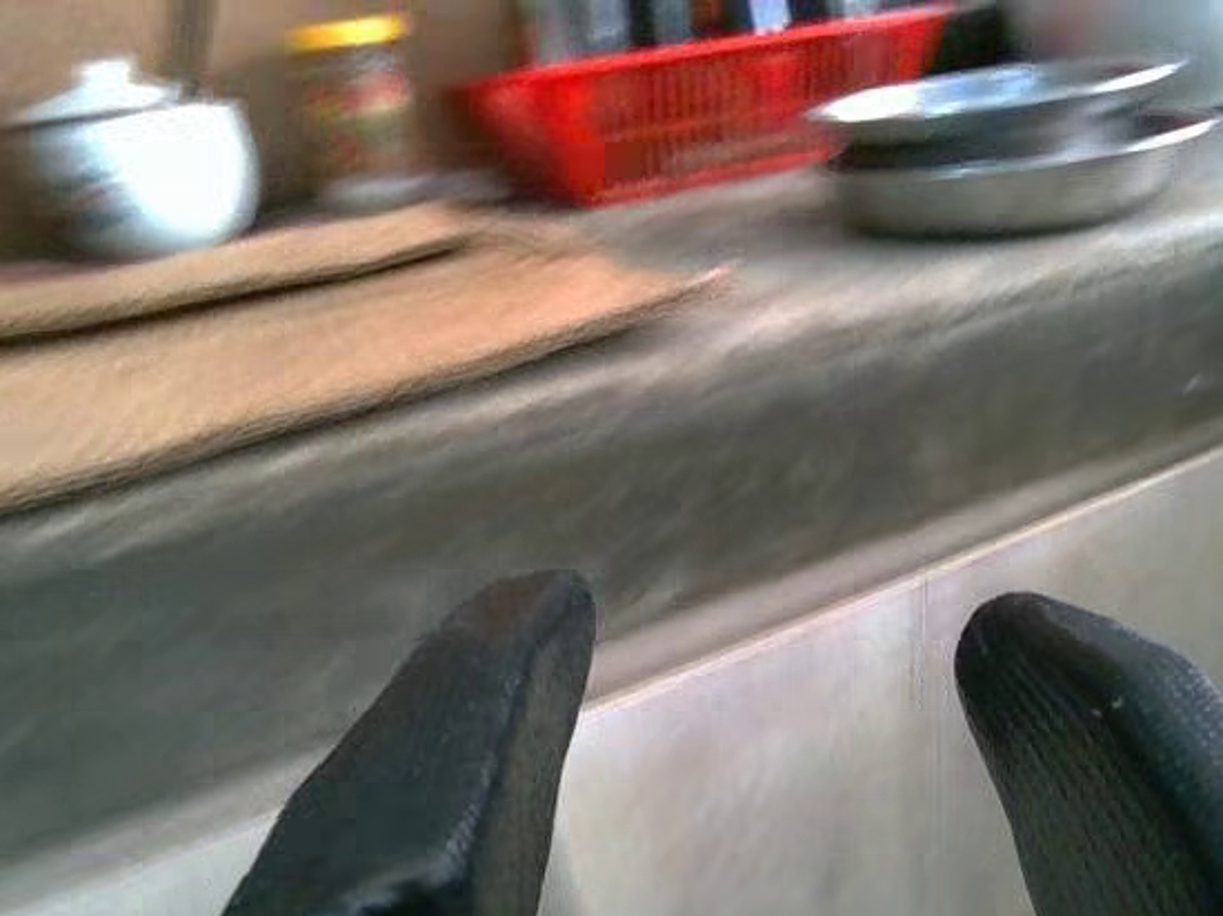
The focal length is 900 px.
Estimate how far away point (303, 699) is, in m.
0.256
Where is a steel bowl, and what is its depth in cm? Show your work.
Location: (1079, 187)
Edge pixels: (843, 213), (1177, 159)
Apparent span = √((1177 − 843)² + (213 − 159)²) = 338 px
Actual span ≈ 13.4 cm
Depth = focal length × actual span / apparent span = 900 × 13.4 / 338 = 35.7 cm
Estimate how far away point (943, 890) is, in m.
0.438
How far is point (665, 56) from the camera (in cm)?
52.8
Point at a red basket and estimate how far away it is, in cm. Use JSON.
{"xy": [659, 121], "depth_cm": 56.1}
